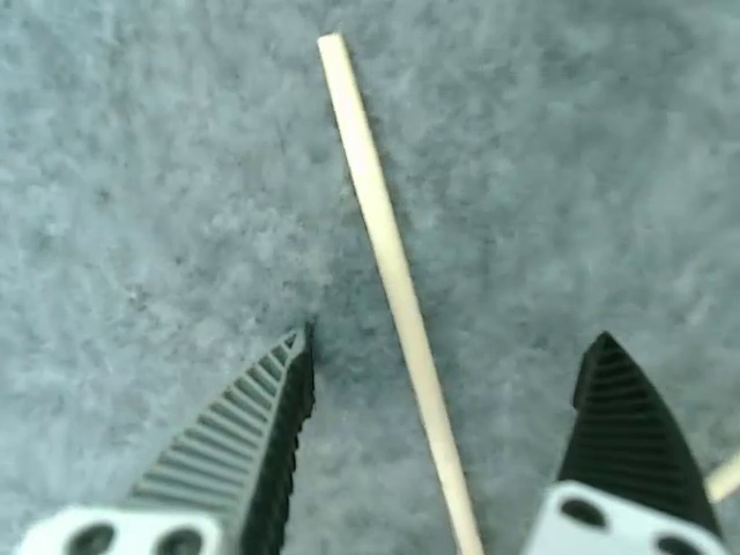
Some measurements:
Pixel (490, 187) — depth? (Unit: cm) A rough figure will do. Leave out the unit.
11

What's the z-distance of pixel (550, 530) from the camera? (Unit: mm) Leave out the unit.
70

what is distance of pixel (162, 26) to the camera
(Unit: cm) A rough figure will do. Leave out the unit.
10

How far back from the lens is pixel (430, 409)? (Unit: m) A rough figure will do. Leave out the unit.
0.13

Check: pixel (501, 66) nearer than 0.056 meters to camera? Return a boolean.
false

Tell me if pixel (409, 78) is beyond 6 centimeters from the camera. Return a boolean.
true

